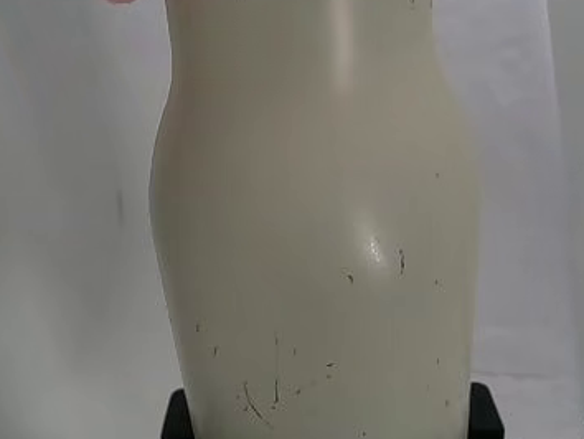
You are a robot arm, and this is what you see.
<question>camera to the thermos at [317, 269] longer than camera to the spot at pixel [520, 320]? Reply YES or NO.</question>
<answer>NO</answer>
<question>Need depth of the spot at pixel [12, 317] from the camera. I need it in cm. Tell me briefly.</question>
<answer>Looking through the camera, the spot at pixel [12, 317] is about 22.6 cm away.</answer>
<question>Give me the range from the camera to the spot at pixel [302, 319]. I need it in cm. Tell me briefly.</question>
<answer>The camera is separated from the spot at pixel [302, 319] by 12.0 cm.</answer>
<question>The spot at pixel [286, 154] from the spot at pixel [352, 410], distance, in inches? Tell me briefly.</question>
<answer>From the spot at pixel [286, 154] to the spot at pixel [352, 410] it is 2.2 in.</answer>
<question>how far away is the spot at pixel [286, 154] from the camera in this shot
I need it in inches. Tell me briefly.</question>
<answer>The camera sees the spot at pixel [286, 154] at a depth of 4.3 in.</answer>
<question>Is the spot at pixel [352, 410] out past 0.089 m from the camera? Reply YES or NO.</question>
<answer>YES</answer>
